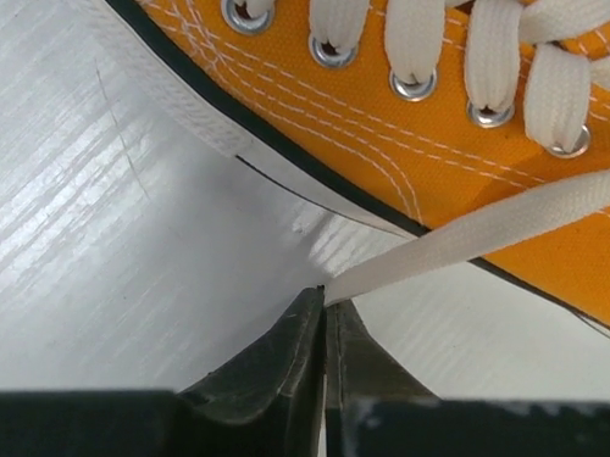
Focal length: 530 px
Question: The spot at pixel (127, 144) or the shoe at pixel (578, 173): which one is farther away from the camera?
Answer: the spot at pixel (127, 144)

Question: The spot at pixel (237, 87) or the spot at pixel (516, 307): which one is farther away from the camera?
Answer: the spot at pixel (516, 307)

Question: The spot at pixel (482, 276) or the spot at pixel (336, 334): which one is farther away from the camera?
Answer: the spot at pixel (482, 276)

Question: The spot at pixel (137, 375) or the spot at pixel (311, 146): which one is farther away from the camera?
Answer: the spot at pixel (137, 375)

